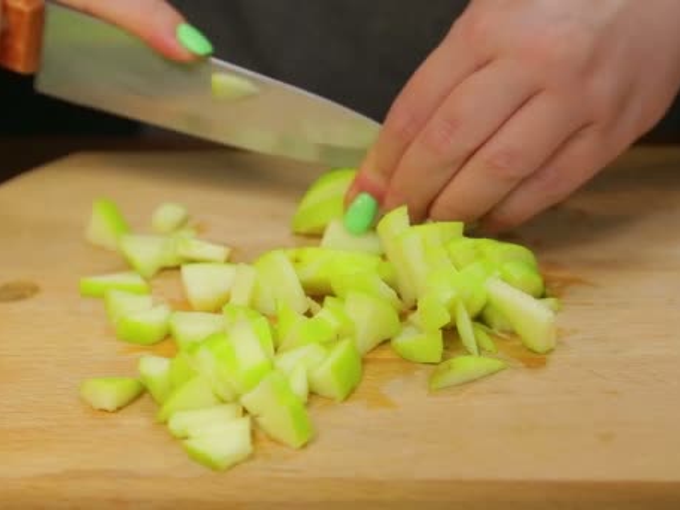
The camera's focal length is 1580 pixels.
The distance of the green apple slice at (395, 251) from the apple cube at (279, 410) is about 10.0 centimeters.
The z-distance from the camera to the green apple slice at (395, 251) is 59.4 centimeters.
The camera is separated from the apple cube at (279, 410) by 51.7 centimeters.
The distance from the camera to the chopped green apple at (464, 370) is 54.4 centimeters.
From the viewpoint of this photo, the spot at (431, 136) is 59.8 centimeters away.
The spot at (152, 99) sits 65.4 centimeters from the camera.
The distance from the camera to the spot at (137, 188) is 70.1 centimeters.
